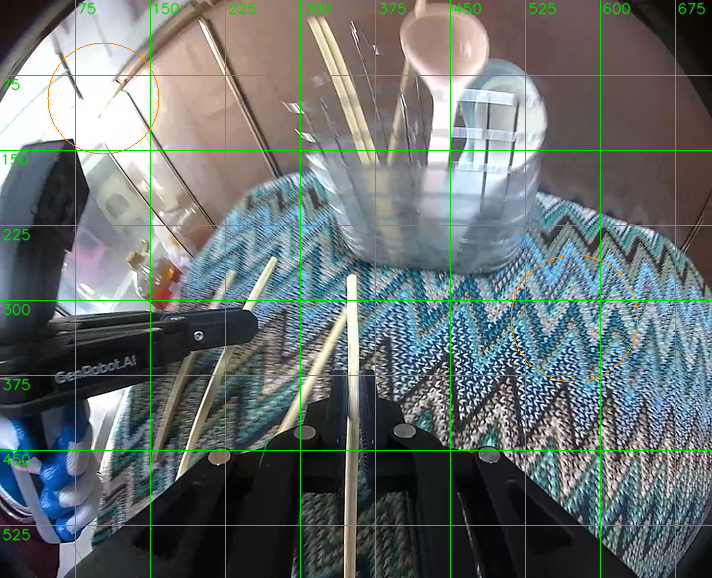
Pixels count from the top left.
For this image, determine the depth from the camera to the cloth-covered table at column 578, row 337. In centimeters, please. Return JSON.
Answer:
{"result_cm": 13.6}
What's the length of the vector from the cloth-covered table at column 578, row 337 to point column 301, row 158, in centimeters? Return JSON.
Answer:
{"result_cm": 35.0}
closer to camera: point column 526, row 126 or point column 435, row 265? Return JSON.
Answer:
{"result": "point column 526, row 126"}
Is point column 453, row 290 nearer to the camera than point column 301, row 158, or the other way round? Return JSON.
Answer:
{"result": "point column 453, row 290"}
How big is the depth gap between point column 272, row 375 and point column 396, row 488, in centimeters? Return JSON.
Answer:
{"result_cm": 11.0}
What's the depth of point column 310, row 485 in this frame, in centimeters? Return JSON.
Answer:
{"result_cm": 6.5}
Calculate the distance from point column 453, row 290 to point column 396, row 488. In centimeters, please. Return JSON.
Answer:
{"result_cm": 14.0}
